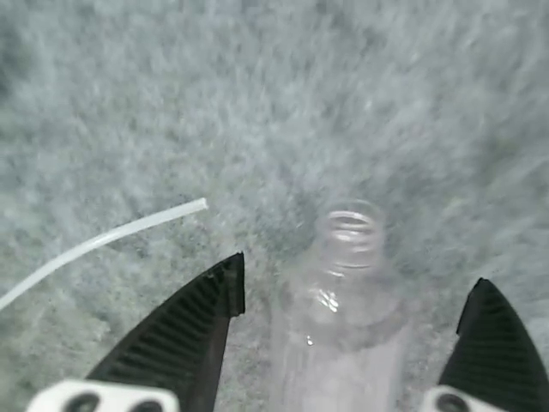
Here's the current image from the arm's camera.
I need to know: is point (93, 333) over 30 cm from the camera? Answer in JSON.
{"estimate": false}
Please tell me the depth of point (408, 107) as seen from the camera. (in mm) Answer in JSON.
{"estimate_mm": 123}
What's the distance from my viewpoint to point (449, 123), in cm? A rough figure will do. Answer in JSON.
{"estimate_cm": 13}
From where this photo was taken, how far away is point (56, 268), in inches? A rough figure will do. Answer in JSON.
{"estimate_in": 5}
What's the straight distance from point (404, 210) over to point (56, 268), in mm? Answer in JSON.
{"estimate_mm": 123}
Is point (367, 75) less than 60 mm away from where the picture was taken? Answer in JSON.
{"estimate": false}
